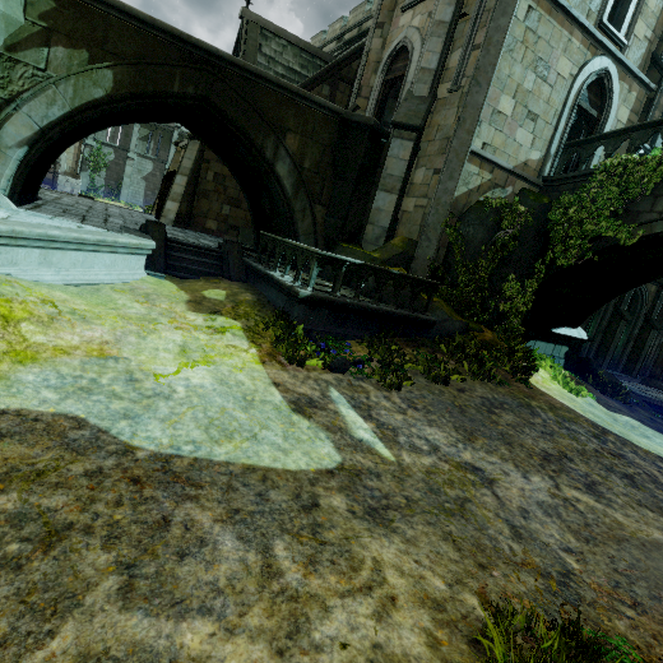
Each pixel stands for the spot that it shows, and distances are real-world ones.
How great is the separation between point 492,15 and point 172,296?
11.1 meters

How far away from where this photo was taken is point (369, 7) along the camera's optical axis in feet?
80.0

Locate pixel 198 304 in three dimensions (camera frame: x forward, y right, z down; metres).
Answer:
(9.02, -3.00, -0.63)

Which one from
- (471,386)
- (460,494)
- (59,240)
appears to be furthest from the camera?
(471,386)

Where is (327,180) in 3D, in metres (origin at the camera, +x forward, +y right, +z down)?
(12.40, -0.16, -4.69)

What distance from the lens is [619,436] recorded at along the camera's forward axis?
30.3ft

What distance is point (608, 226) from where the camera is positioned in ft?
36.0

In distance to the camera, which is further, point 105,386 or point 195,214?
point 195,214

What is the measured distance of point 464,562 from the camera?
4013mm

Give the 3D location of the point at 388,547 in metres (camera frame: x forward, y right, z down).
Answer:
(3.82, 0.51, 1.95)

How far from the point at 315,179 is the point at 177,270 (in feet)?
16.2

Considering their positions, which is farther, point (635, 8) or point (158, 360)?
point (635, 8)

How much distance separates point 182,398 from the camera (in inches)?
205

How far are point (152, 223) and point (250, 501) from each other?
964 cm

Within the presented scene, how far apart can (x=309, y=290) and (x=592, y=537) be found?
6.23 metres

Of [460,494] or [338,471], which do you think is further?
[460,494]

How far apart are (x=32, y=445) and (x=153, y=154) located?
4554 cm

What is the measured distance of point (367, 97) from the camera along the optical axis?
15687mm

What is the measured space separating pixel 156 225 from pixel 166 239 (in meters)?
0.48

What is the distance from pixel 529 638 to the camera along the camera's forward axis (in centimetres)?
324

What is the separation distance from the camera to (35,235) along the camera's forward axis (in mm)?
6754

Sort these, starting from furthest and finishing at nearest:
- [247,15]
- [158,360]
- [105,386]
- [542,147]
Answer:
[247,15], [542,147], [158,360], [105,386]

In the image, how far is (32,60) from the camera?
8.37 metres
